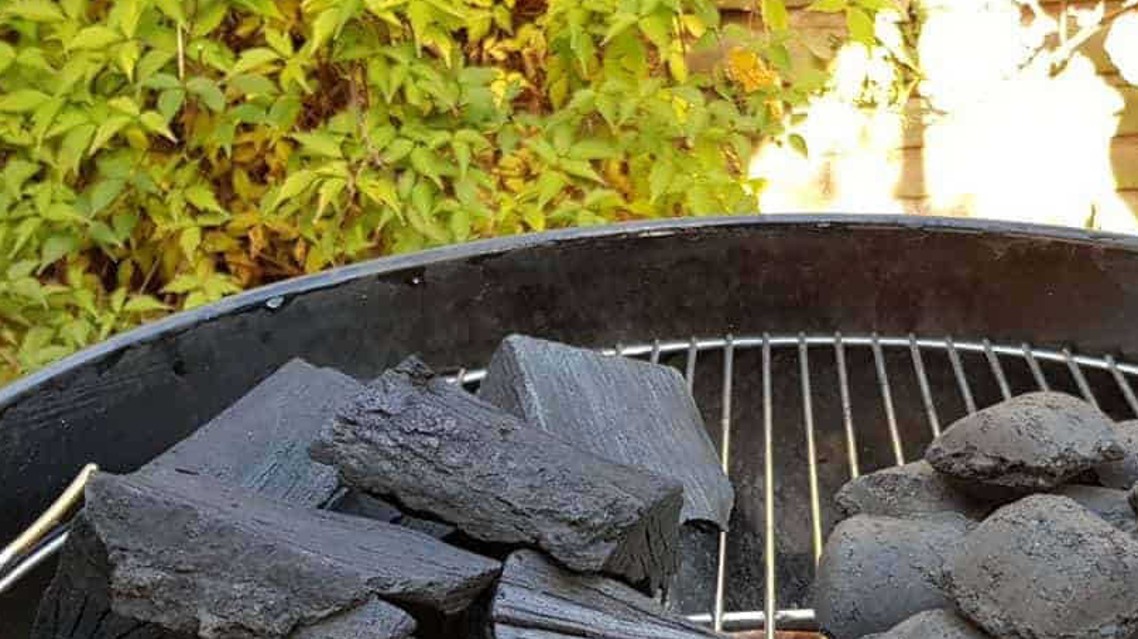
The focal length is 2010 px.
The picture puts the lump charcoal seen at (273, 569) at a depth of 55.3 cm.
